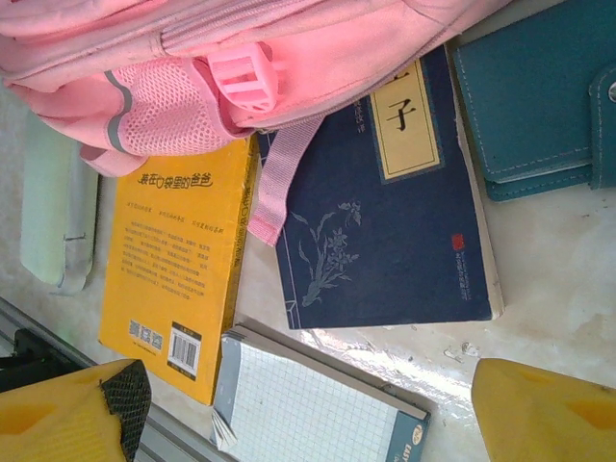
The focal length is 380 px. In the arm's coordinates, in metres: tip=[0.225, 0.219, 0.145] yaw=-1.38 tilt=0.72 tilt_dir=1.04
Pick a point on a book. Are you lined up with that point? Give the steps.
Book: pixel (383, 244)
Spot straight below the gripper: (434, 306)
Offset right in the picture ≈ -0.028 m
Offset up in the picture ≈ 0.030 m
Picture right, in the arm's axes = (cos(yaw), sin(yaw)) = (cos(-1.38), sin(-1.38)) = (0.190, -0.982)
Picture up, in the arm's axes = (-sin(yaw), cos(yaw)) = (0.982, 0.190)
Move = offset right × picture right + offset up × picture up = -0.028 × (0.190, -0.982) + 0.030 × (0.982, 0.190) = (0.024, 0.033) m
New position = tip + move = (0.225, 0.219) + (0.024, 0.033) = (0.249, 0.252) m
Length of the move = √(0.024² + 0.033²) = 0.041 m
Lined up (within 0.02 m)? 0.041 ≥ 0.02, so no
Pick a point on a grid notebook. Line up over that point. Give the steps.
Grid notebook: pixel (287, 411)
Spot straight below the gripper: (434, 306)
Offset right in the picture ≈ -0.098 m
Offset up in the picture ≈ -0.082 m
Picture right, in the arm's axes = (cos(yaw), sin(yaw)) = (cos(-1.38), sin(-1.38)) = (0.190, -0.982)
Picture up, in the arm's axes = (-sin(yaw), cos(yaw)) = (0.982, 0.190)
Move = offset right × picture right + offset up × picture up = -0.098 × (0.190, -0.982) + (-0.082) × (0.982, 0.190) = (-0.099, 0.081) m
New position = tip + move = (0.225, 0.219) + (-0.099, 0.081) = (0.126, 0.300) m
Length of the move = √((-0.099)² + 0.081²) = 0.128 m
Already lined up (within 0.02 m)? 0.128 ≥ 0.02, so no
